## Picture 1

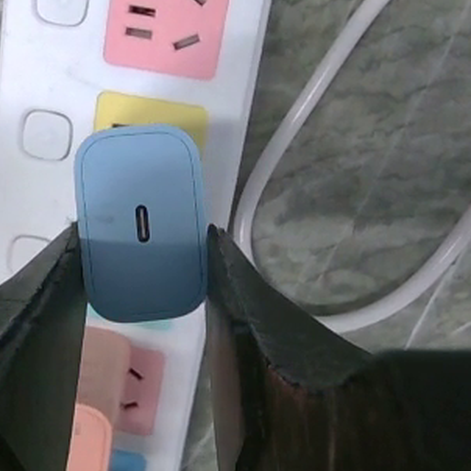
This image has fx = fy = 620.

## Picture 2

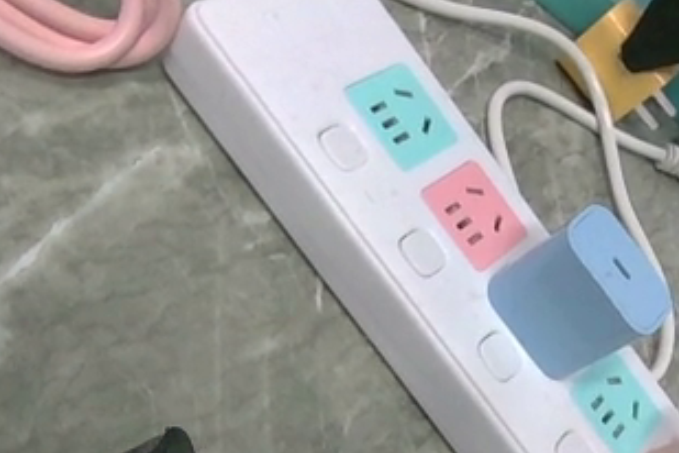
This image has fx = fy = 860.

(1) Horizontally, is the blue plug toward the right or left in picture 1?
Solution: Left
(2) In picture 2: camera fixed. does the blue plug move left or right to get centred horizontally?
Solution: Left
